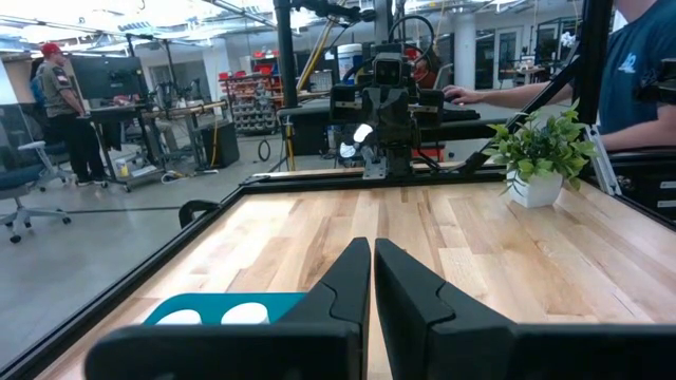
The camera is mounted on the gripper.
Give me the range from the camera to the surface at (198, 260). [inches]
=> 16.9 in.
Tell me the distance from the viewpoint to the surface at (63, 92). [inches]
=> 117.2 in.
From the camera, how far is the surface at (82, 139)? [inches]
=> 126.2 in.
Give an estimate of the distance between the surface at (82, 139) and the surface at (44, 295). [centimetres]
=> 210.0 cm.
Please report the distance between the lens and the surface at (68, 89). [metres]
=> 3.001 m.
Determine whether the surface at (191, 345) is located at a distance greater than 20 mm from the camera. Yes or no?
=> Yes.
